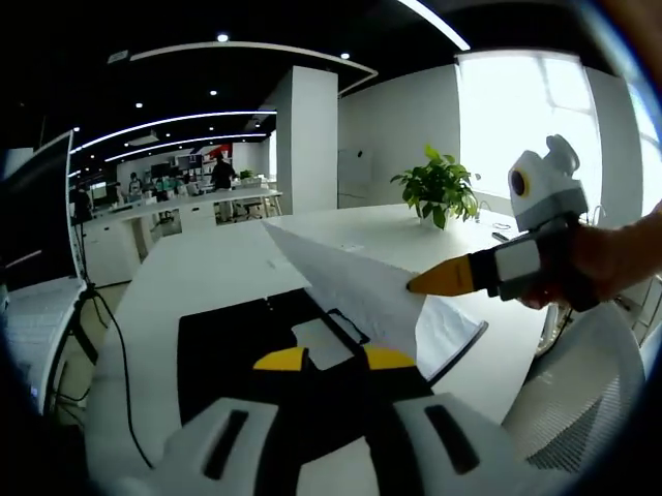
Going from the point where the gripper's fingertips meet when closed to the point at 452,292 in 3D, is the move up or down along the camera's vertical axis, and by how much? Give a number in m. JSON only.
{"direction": "up", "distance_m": 0.028}

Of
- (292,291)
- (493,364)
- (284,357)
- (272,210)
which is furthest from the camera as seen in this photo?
(272,210)

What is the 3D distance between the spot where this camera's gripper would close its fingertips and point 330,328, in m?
0.234

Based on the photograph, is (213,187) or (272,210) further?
(213,187)

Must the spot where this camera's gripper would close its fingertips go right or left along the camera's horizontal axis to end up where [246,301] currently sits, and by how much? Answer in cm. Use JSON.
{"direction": "left", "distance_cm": 17.9}

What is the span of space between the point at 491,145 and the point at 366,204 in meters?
2.252

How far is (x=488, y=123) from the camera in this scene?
1.652 m

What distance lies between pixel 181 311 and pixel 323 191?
9.493 ft

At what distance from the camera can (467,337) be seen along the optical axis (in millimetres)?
276

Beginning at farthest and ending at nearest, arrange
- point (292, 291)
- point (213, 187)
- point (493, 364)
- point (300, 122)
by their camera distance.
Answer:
point (213, 187) → point (300, 122) → point (292, 291) → point (493, 364)

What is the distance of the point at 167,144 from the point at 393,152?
635.6 centimetres

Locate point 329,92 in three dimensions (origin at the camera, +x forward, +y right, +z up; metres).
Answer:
(2.583, -0.065, 2.254)

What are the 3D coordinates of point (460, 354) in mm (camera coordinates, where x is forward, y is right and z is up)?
(260, 192, -162)

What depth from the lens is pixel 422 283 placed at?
14.3 cm

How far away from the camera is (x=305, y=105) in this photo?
8.190 feet

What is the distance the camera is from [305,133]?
2648 millimetres

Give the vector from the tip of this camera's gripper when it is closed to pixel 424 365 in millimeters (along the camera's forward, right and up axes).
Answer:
(127, 118, -99)

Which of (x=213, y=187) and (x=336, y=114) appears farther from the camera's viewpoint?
(x=213, y=187)

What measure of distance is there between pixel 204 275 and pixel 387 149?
124.95 inches

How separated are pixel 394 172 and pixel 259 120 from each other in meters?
5.022

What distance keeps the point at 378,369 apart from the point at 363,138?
3840 millimetres

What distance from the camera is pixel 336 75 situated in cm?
252.4

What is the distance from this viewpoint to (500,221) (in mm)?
1171

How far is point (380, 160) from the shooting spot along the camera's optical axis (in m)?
3.177

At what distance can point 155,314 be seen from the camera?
0.323m

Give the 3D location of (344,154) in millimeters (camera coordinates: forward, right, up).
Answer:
(3553, 192, 1624)

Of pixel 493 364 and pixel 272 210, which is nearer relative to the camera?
pixel 493 364
